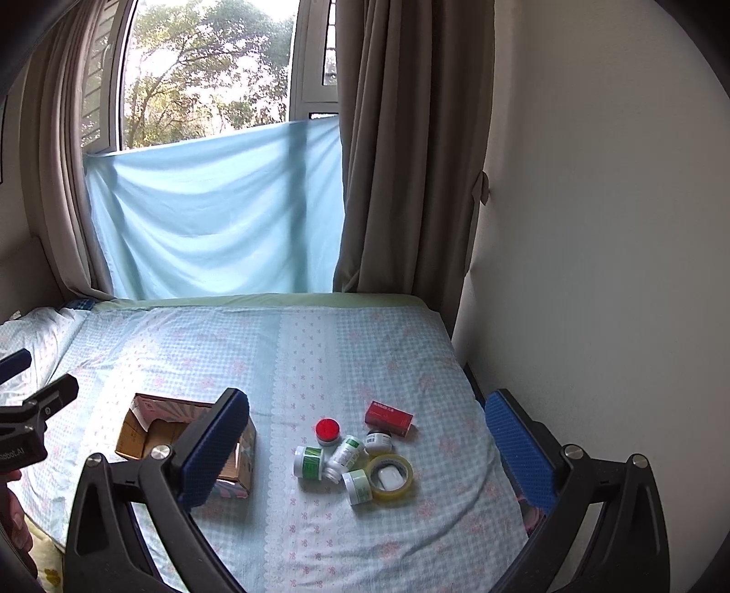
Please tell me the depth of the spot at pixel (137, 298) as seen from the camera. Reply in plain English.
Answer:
The z-distance from the camera to the spot at pixel (137, 298) is 114.9 centimetres.
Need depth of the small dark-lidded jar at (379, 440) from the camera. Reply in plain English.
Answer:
In this image, the depth of the small dark-lidded jar at (379, 440) is roughly 53.2 centimetres.
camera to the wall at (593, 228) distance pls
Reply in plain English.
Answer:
The camera is separated from the wall at (593, 228) by 42.1 centimetres.
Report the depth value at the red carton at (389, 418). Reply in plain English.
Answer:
From where the picture was taken, the red carton at (389, 418) is about 58.9 centimetres away.
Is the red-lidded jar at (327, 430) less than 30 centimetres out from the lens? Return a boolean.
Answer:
false
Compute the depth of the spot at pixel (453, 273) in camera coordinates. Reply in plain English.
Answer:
The depth of the spot at pixel (453, 273) is 98.2 centimetres.
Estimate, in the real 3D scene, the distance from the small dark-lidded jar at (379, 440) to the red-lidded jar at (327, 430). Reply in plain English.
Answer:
The distance separating the small dark-lidded jar at (379, 440) and the red-lidded jar at (327, 430) is roughly 11.4 centimetres.
